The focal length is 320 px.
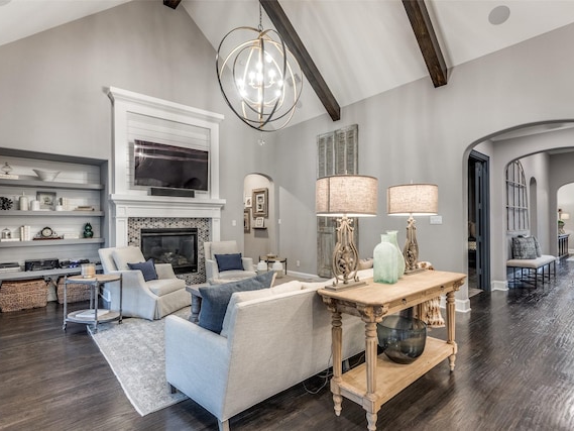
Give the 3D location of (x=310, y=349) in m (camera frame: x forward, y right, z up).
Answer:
(2.34, 0.16, -0.97)

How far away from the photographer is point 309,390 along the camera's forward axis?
249 cm

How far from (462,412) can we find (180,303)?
138 inches

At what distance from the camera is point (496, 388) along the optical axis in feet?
8.39

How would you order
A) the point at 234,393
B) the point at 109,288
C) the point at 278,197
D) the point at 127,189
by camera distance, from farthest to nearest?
1. the point at 278,197
2. the point at 127,189
3. the point at 109,288
4. the point at 234,393

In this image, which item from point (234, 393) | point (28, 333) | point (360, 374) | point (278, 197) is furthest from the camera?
point (278, 197)

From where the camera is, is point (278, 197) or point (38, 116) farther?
point (278, 197)

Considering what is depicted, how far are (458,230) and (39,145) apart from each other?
6234 millimetres

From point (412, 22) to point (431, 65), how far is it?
2.32 ft

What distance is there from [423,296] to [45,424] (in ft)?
8.82

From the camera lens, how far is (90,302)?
4772 mm

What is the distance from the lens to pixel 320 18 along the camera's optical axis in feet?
17.1

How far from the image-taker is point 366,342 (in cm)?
205

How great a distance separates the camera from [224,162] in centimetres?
682

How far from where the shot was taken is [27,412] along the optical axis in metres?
2.12

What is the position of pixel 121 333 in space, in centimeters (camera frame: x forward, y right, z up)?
(360, -189, -134)

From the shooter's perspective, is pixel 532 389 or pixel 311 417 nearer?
pixel 311 417

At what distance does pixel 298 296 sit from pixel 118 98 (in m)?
4.94

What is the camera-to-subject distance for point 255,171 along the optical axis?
24.3ft

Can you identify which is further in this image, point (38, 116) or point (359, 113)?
point (359, 113)

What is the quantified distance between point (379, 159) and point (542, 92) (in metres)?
2.30

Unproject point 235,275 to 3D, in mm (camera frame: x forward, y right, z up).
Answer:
(5317, -860, -989)

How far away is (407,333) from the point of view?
247cm
